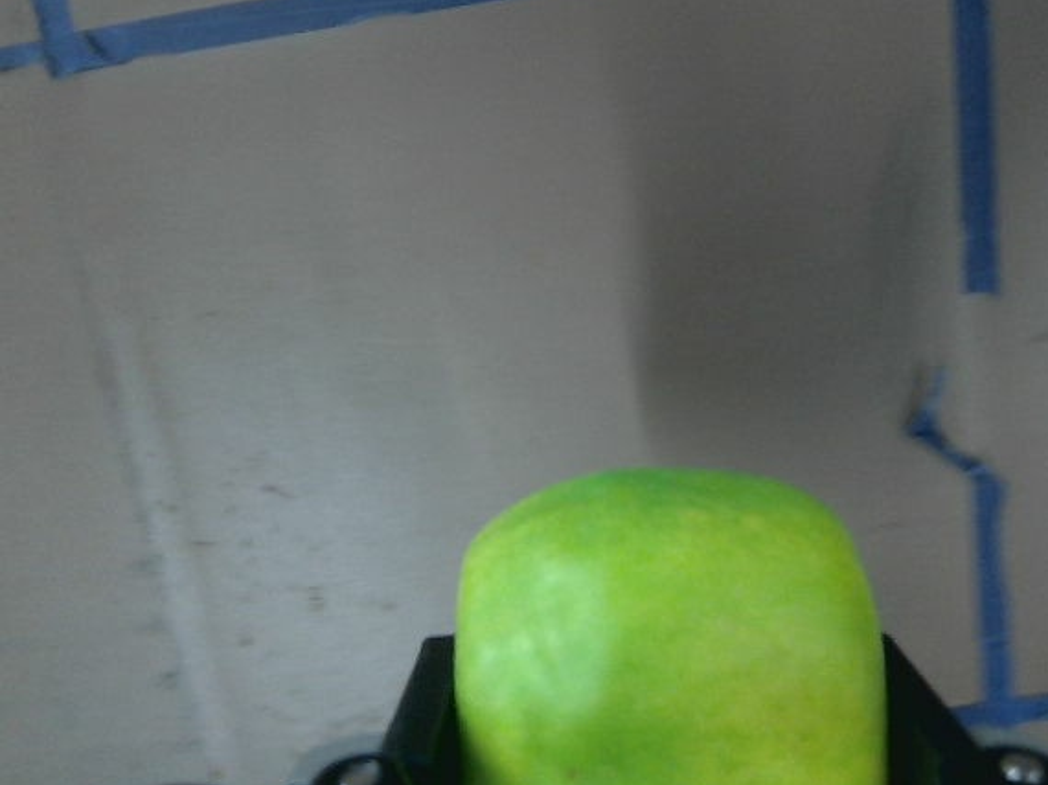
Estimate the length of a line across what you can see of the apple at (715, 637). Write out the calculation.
Real size ≈ 6.7 cm
Edges: (456, 637), (879, 637)
Size in pixels = 879 - 456 = 423 px
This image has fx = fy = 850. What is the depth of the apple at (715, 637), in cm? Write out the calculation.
Distance from the camera = focal length × real size / size in pixels = 850 × 6.7 / 423 = 13.5 cm
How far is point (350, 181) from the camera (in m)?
0.234
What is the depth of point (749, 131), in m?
0.232
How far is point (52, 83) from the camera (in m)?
0.229
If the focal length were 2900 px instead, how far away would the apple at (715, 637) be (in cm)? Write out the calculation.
Distance from the camera = focal length × real size / size in pixels = 2900 × 6.7 / 423 = 45.9 cm
